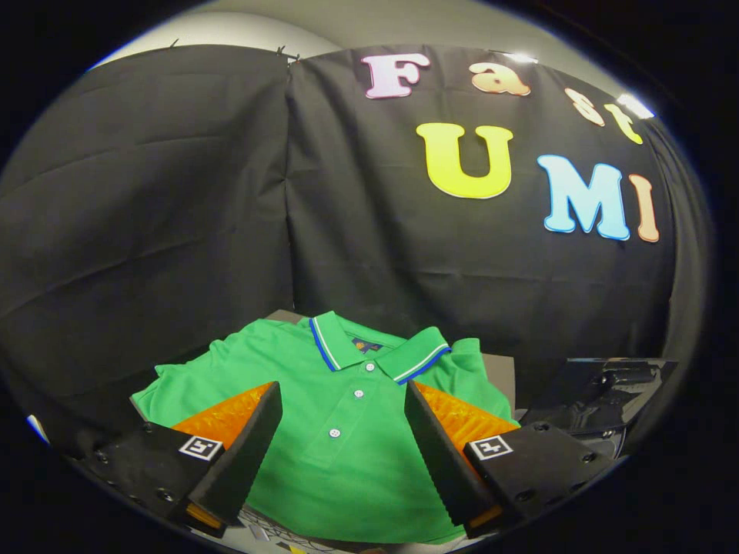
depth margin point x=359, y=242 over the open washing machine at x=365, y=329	Open washing machine not visible
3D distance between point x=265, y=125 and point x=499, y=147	82.9 centimetres
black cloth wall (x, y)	x=158, y=215
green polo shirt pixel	x=343, y=430
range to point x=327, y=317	33.4 centimetres
